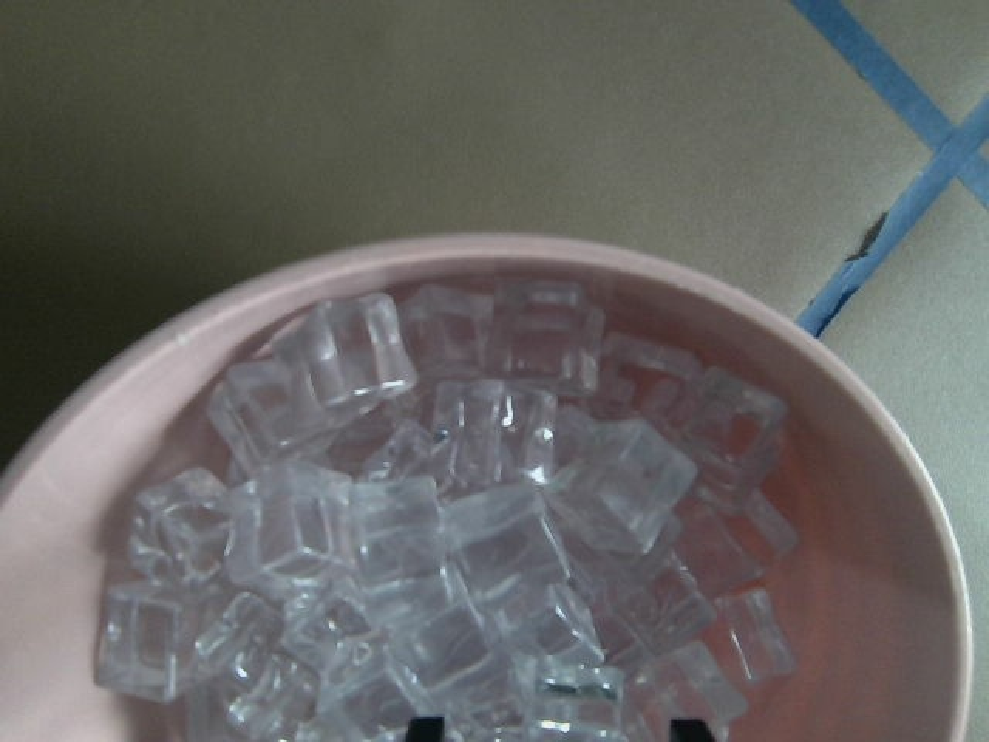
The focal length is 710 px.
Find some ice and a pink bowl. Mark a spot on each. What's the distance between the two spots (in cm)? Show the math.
Ice: pixel (547, 328), depth ≈ 15.8 cm
Pink bowl: pixel (870, 595), depth ≈ 16.4 cm
Offset in the image plane ≈ 9.7 cm
Depth offset = 16.4 - 15.8 = 0.6 cm
Total distance = √(offset in the image plane² + depth offset²) = √(9.7² + 0.6²) = 9.7 cm
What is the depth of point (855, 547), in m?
0.164
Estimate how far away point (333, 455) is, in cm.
16.9
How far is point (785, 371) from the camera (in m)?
0.140
